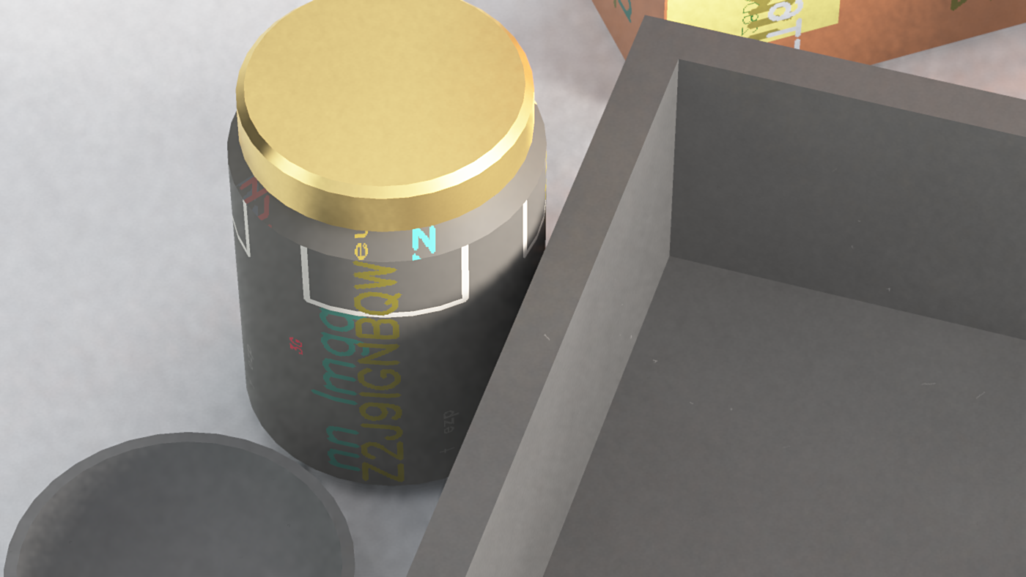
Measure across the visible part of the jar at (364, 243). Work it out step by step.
Actual size ≈ 7.3 cm
Endpoints: (234, 243), (545, 243)
Size in the image = 545 - 234 = 311 px
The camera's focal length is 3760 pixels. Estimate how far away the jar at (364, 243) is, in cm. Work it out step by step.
Depth = focal length × actual size / size in the image = 3760 × 7.3 / 311 = 88.3 cm
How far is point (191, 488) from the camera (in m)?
0.905
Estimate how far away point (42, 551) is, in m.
0.887
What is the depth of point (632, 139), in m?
0.900
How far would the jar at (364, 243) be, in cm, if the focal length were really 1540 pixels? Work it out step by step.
Depth = focal length × actual size / size in the image = 1540 × 7.3 / 311 = 36.1 cm
